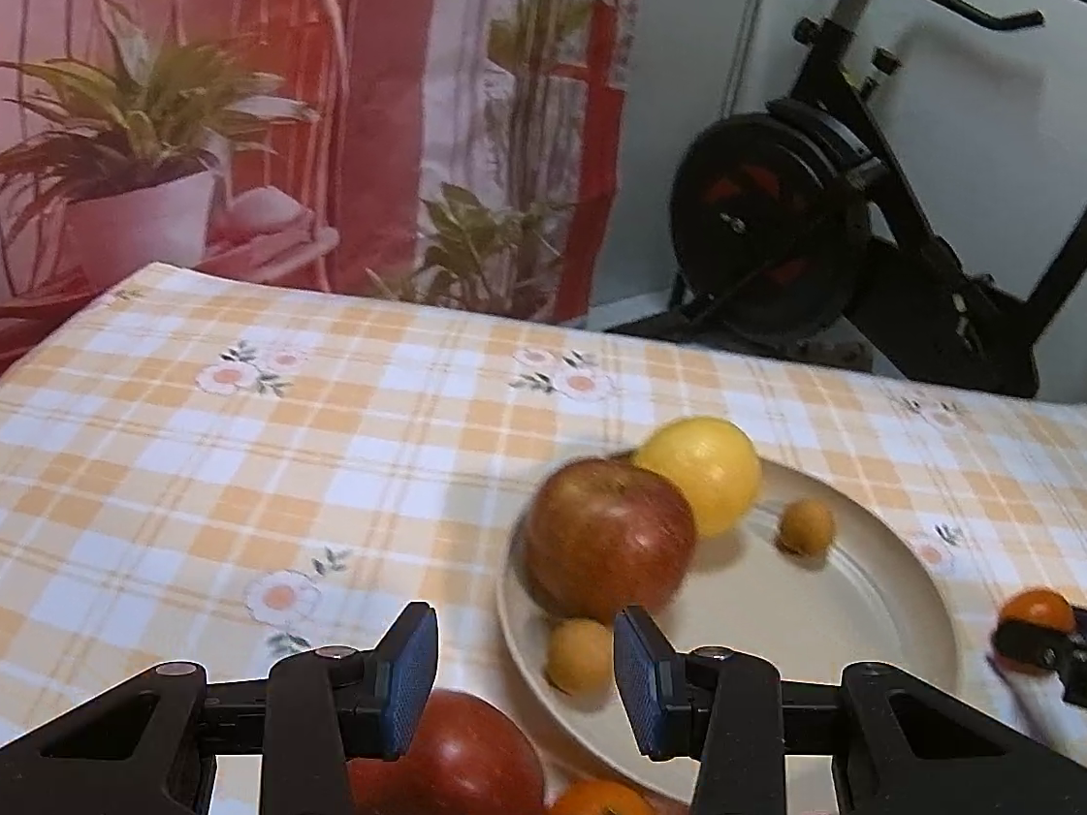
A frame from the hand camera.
the red apple at pixel (609, 535) breadth ... 63 mm.
camera depth of the large yellow lemon ... 302 mm.
the exercise bike compared to the plate, nearer ... The plate.
